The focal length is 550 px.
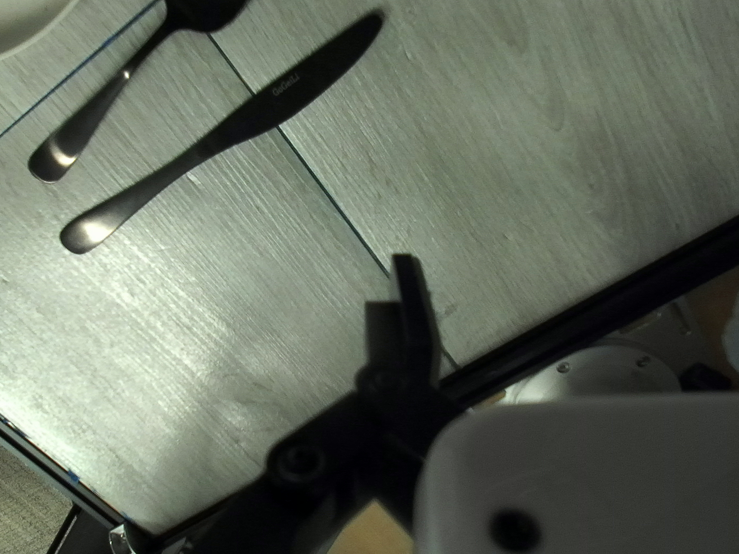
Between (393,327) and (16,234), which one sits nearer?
(393,327)

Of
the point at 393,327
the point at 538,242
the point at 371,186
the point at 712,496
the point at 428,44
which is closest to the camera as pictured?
the point at 712,496

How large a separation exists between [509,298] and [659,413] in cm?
30.9

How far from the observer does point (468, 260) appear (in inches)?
14.64

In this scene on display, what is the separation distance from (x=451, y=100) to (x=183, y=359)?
25.6 cm

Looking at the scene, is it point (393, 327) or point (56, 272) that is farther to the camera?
point (56, 272)

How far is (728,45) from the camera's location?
318 millimetres

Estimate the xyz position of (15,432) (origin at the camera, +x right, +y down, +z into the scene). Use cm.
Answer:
(-27.7, 12.2, 42.2)

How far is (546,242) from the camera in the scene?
36.9 centimetres

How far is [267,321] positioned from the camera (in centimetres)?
38.6

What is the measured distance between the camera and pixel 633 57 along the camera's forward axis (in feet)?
1.046

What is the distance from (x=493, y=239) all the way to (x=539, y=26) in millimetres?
129

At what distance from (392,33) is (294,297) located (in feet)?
0.585

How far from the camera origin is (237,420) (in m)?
0.424

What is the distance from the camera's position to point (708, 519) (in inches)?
2.67

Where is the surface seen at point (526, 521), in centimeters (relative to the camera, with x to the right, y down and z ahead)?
(1.9, 3.0, 6.9)

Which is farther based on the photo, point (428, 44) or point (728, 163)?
point (728, 163)

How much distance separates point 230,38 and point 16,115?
0.446 feet

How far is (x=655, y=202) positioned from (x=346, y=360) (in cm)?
23.2

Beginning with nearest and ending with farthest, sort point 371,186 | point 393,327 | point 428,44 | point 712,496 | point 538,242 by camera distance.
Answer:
point 712,496, point 393,327, point 428,44, point 371,186, point 538,242

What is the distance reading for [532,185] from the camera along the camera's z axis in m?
0.351

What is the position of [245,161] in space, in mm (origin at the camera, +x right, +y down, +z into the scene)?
(-76, -71, 335)

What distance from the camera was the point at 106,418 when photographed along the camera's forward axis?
1.371 ft
